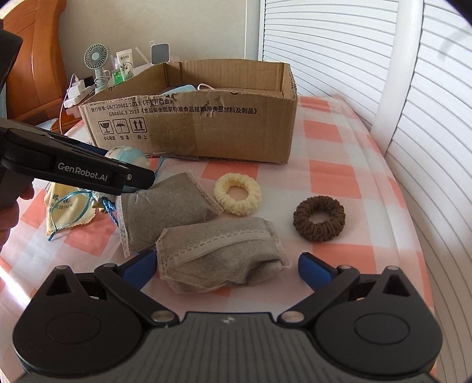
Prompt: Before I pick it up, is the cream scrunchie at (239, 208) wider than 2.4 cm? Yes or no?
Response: Yes.

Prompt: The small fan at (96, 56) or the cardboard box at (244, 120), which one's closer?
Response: The cardboard box.

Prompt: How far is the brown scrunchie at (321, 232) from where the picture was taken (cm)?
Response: About 15.8 cm.

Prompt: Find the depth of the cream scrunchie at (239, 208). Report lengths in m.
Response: About 0.185 m.

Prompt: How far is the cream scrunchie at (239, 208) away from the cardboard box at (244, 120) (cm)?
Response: About 8.4 cm.

